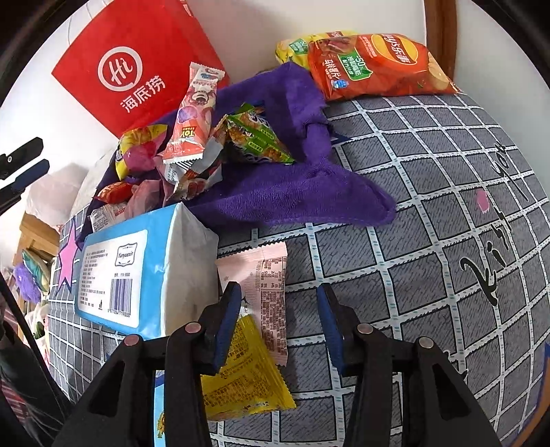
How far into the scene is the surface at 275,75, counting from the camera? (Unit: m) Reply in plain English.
Looking through the camera, the surface at 275,75 is about 0.215 m away.
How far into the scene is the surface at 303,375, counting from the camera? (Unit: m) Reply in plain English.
Looking through the camera, the surface at 303,375 is about 0.110 m away.
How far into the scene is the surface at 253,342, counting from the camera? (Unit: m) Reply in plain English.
Looking through the camera, the surface at 253,342 is about 0.114 m away.
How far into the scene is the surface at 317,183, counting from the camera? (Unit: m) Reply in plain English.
Looking through the camera, the surface at 317,183 is about 0.124 m away.
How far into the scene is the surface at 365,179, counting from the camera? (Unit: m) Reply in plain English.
Looking through the camera, the surface at 365,179 is about 0.143 m away.
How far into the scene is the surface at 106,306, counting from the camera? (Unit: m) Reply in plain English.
Looking through the camera, the surface at 106,306 is about 0.107 m away.
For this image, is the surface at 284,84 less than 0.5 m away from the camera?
yes
